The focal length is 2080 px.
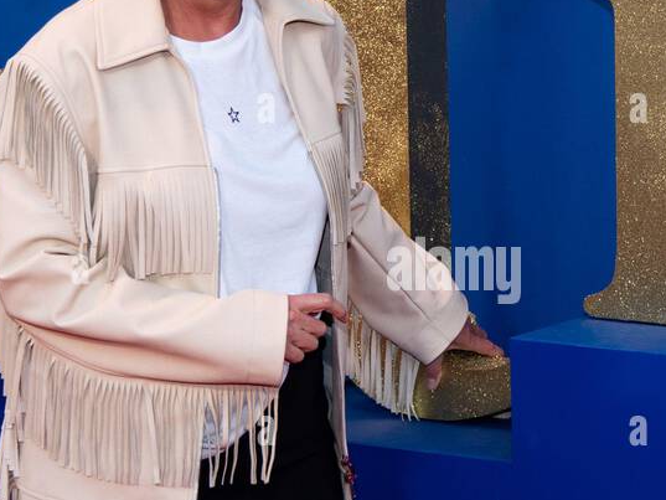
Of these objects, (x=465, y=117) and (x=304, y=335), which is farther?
(x=465, y=117)

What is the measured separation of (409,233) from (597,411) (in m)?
0.45

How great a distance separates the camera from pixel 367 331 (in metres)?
2.79

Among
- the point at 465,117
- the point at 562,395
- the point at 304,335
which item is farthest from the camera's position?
the point at 465,117

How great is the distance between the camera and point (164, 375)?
233 centimetres

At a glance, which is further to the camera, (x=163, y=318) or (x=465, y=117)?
(x=465, y=117)

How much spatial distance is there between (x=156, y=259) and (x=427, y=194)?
2.42 ft

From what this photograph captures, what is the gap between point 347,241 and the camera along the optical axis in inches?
103

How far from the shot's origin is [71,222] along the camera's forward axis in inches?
92.4

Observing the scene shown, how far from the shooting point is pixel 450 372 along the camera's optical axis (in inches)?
118

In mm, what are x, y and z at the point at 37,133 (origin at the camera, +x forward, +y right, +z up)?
(2338, -327, 129)

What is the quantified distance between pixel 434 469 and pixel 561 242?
1.53 ft

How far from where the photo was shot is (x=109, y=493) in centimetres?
239

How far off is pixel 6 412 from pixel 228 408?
289 millimetres

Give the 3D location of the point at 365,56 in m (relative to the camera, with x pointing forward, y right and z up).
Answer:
(2.98, 0.05, 0.28)

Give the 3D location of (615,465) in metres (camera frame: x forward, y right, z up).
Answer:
(2.67, 0.37, -0.28)

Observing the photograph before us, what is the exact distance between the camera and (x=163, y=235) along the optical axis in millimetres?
2340

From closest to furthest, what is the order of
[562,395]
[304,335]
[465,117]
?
[304,335], [562,395], [465,117]

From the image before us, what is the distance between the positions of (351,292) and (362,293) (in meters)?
0.02

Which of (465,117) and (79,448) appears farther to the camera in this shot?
(465,117)

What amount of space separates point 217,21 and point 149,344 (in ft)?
1.29

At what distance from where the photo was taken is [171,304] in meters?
2.30

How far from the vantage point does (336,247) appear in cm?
247
